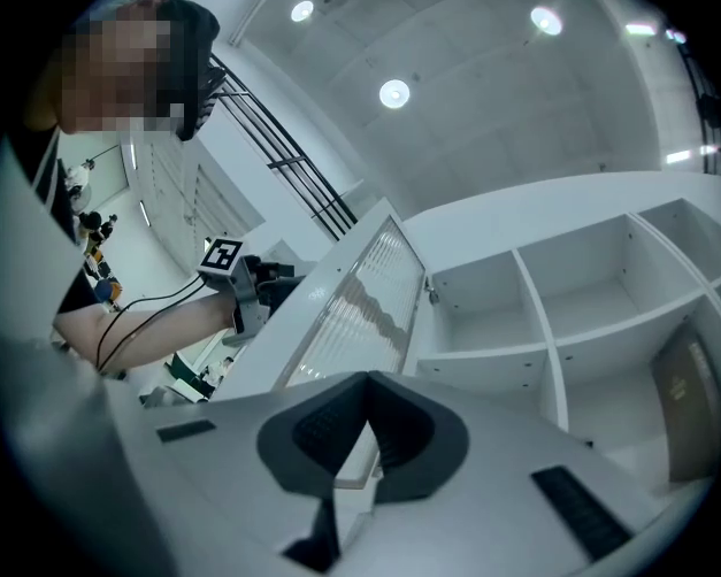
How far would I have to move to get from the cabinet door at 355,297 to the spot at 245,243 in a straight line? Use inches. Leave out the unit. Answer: 7.6
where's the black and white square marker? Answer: on the device at the person's hand
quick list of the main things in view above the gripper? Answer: person in a cap, ceiling lights, black railing, white shelving
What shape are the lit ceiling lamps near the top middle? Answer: They look round.
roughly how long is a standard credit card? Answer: about 8.5 cm
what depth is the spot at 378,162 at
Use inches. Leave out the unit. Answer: 132.0
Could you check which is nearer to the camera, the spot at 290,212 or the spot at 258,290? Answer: spot at 258,290
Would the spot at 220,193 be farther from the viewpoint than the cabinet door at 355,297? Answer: yep
